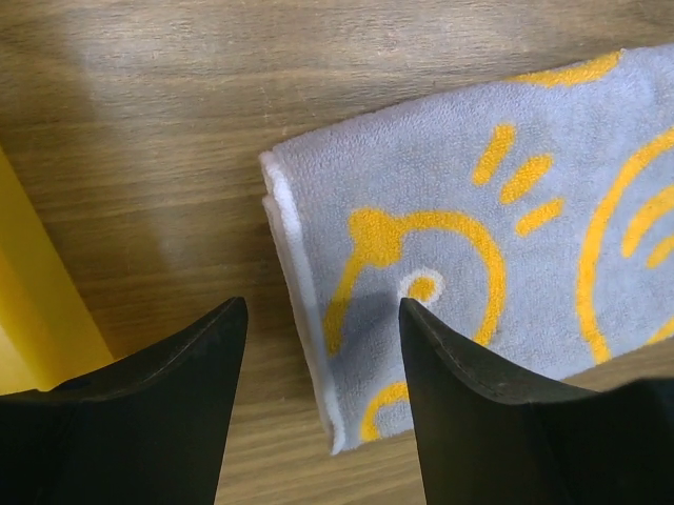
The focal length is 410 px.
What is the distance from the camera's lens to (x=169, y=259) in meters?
0.152

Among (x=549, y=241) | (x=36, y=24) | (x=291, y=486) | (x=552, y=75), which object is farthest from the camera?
(x=291, y=486)

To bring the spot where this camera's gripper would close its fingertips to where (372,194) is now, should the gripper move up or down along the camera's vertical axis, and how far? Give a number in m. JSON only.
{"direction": "up", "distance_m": 0.040}

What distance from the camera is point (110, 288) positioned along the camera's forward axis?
0.494 ft

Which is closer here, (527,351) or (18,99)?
(18,99)

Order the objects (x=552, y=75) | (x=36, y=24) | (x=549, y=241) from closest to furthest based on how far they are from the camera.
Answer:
(x=36, y=24) → (x=552, y=75) → (x=549, y=241)

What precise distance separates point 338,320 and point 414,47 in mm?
101

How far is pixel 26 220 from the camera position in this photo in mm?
123

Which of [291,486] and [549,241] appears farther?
[291,486]

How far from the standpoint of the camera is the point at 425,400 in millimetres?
105

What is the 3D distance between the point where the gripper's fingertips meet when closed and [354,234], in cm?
3.0

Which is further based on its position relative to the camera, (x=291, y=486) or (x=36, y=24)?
(x=291, y=486)

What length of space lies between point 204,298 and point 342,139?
0.081 m

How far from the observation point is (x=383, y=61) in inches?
5.69

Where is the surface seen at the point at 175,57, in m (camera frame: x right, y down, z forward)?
(-0.052, -0.064, 0.130)

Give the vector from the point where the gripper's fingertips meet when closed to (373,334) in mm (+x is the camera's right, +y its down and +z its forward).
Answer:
(19, 10, 8)

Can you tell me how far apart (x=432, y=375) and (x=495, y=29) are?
0.127 metres

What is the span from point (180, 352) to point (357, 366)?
8.1 centimetres

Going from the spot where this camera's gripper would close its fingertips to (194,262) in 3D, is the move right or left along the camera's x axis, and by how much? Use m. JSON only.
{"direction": "left", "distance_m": 0.048}

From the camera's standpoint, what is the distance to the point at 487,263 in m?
0.161

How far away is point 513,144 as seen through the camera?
0.475 ft

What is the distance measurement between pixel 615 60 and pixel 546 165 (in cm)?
4.3

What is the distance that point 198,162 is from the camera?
0.468ft

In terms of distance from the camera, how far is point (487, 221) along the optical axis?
15.4cm

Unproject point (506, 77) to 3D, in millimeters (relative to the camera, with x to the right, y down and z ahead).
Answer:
(63, -69, 156)

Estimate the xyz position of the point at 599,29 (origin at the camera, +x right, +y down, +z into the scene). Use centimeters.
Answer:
(10.1, -8.8, 15.8)

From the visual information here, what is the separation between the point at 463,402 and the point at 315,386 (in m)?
0.095
